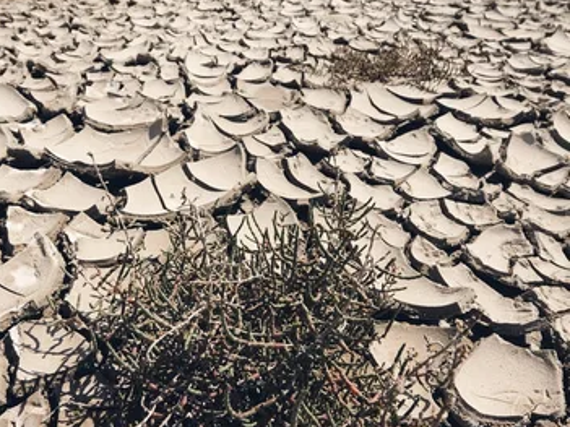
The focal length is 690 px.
Q: Which object has the greater depth, the dry grass tuft located at (393, 64) or the clump of dried twigs located at (260, 374)?
A: the dry grass tuft
Q: How long is the dry grass tuft located at (393, 64) physically? No need to be exact.
A: 30 cm
